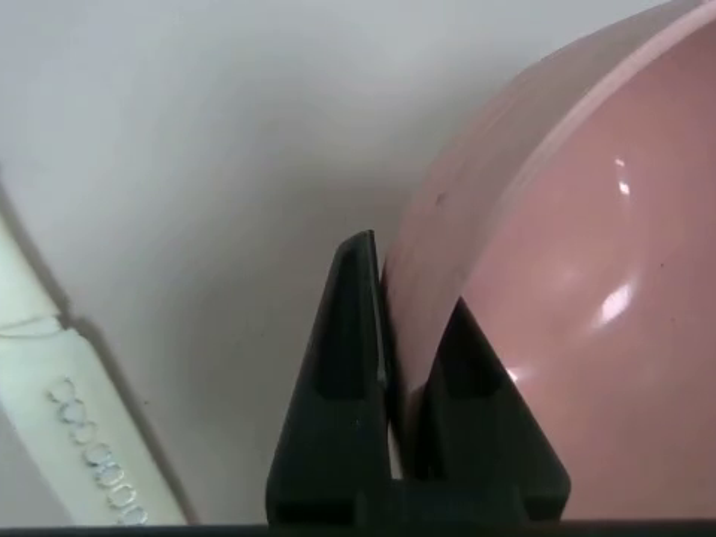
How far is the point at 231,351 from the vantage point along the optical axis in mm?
167

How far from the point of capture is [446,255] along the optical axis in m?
0.076

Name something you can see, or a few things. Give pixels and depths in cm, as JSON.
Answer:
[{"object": "bowl", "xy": [619, 255], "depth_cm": 15.0}]

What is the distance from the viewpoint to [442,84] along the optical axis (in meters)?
0.217

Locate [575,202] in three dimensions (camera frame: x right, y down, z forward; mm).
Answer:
(62, -19, 141)

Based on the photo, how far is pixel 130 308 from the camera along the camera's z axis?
0.159 m

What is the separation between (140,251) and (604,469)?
160mm

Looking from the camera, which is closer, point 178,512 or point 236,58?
point 178,512

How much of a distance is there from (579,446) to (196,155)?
6.24 inches

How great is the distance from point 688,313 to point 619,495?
58 mm

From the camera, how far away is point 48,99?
16.3 cm

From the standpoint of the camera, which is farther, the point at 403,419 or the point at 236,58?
the point at 236,58

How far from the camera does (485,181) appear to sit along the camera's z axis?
7.5cm

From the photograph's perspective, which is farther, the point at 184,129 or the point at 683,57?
the point at 184,129

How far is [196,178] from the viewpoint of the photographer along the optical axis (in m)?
0.174

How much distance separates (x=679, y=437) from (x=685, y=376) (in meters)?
0.018

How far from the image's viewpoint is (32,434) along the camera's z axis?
0.136m

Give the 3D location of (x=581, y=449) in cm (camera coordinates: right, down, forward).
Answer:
(6.6, 5.3, 14.4)
